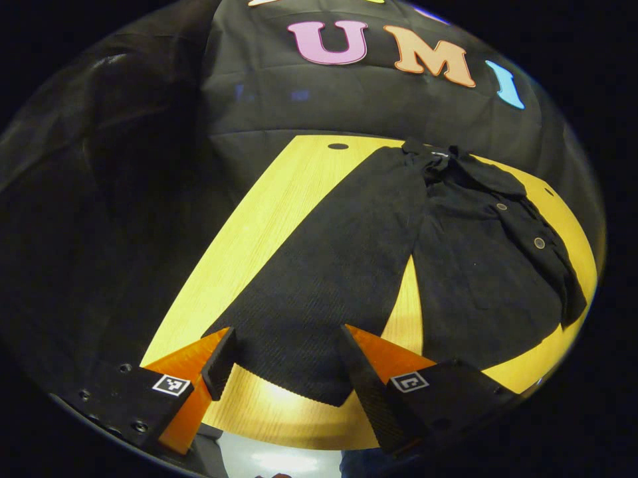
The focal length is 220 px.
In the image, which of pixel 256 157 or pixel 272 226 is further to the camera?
pixel 256 157

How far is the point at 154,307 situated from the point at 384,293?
588mm

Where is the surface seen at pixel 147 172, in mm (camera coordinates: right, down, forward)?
(-448, -211, 397)

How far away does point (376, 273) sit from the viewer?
179mm

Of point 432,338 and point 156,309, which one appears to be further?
point 156,309

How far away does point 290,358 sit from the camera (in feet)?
0.397

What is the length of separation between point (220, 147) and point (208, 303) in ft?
2.680

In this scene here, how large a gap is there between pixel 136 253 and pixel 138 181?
0.218m

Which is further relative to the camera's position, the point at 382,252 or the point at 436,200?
the point at 436,200

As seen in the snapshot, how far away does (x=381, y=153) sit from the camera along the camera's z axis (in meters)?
0.393

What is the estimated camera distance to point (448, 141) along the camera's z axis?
0.631 metres

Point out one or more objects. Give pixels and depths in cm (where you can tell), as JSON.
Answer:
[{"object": "yellow wooden table", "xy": [260, 232], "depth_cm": 22.1}, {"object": "black buttoned garment", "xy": [472, 265]}]

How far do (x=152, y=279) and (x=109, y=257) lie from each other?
16.6 centimetres

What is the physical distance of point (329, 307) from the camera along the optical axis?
6.06 inches

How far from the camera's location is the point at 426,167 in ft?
0.963

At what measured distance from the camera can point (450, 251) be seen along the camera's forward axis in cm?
19.4

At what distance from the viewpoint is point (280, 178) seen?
0.322 metres

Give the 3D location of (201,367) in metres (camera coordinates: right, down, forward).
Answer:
(-0.054, 0.072, 0.072)
